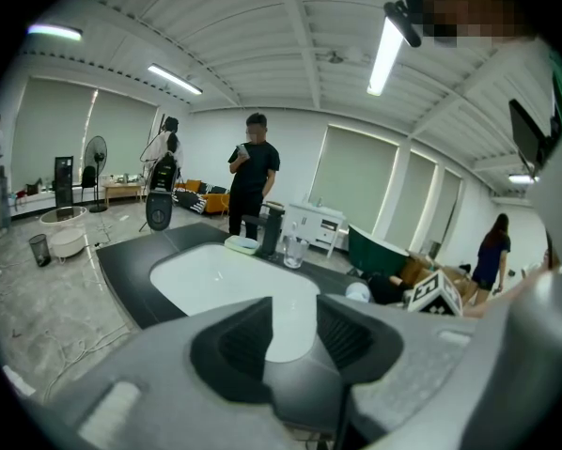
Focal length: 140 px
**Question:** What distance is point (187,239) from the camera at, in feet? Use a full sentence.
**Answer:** Along the camera's viewing axis, point (187,239) is 1.6 feet out.

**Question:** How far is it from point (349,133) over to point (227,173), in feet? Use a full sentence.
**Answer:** A straight line from point (349,133) to point (227,173) would be 9.0 feet long.

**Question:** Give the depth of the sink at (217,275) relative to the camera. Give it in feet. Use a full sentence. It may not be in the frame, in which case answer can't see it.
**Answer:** The distance from the camera to the sink at (217,275) is 1.2 feet.

